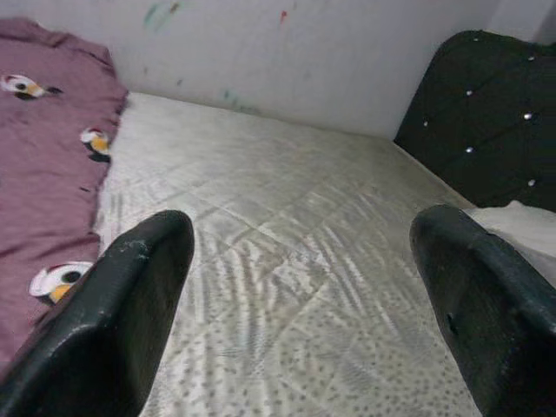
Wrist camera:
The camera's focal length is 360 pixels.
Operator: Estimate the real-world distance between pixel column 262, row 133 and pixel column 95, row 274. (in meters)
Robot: 1.268 m.
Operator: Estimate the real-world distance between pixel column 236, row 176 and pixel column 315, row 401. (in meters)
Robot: 0.610 m.
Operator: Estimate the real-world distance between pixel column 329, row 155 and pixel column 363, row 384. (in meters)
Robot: 0.913 m.
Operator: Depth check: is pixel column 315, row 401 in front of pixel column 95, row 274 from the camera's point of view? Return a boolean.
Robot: False
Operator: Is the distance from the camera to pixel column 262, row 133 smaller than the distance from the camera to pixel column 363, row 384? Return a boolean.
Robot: False
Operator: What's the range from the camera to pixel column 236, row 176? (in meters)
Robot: 0.951 m.
